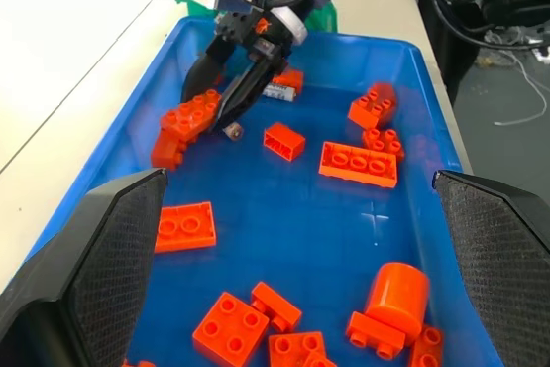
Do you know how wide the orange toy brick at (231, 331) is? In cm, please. Maybe 3.2 centimetres.
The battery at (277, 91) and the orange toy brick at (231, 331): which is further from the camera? Looks like the battery.
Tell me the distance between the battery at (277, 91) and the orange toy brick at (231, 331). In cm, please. The distance is about 22.6 centimetres.
